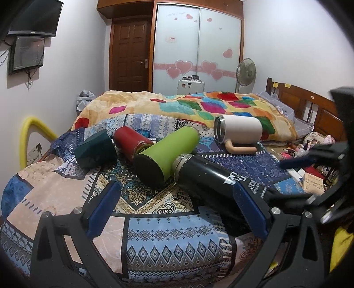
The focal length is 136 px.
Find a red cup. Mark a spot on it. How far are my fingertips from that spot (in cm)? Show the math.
Where the fingertips would meet: pixel (177, 178), depth ≈ 13.1 cm
Red cup: pixel (130, 141), depth ≈ 26.4 cm
Forward = object depth − fingertip depth = 26.4 − 13.1 = 13.3 cm
Right of the fingertips ≈ -9.4 cm
Down from the fingertips ≈ -3.6 cm
Total distance = √(forward² + right² + down²) = √(13.3² + (-9.4)² + (-3.6)²) = 16.7 cm
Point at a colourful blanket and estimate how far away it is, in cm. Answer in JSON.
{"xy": [199, 104], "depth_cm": 83.6}
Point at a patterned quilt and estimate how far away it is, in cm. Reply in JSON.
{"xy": [154, 239], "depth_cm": 14.2}
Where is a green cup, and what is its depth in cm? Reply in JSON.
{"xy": [167, 150], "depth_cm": 23.2}
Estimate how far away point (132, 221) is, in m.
0.16
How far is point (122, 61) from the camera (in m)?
2.23
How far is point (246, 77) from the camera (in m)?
1.58
